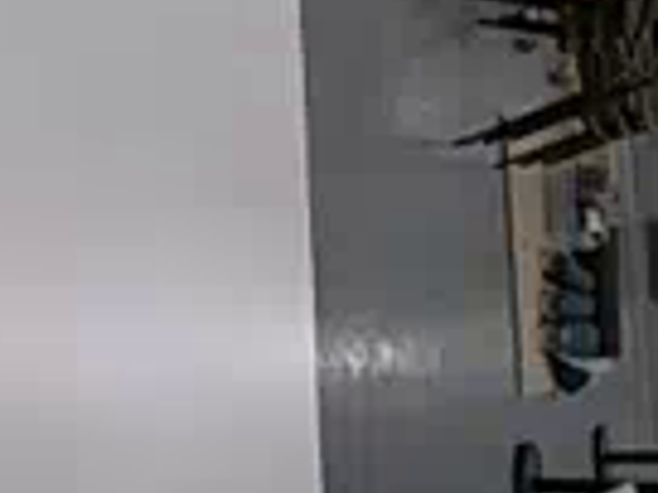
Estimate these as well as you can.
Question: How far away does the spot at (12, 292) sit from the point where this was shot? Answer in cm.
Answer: 25 centimetres from the camera.

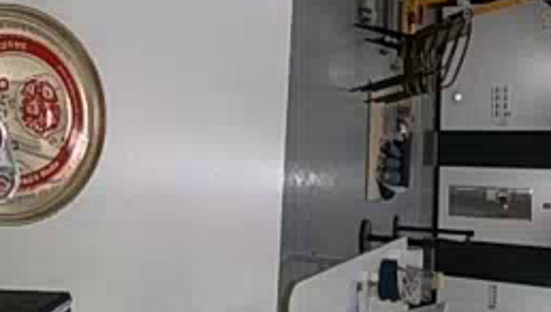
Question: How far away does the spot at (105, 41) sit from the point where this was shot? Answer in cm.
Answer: 25 centimetres from the camera.

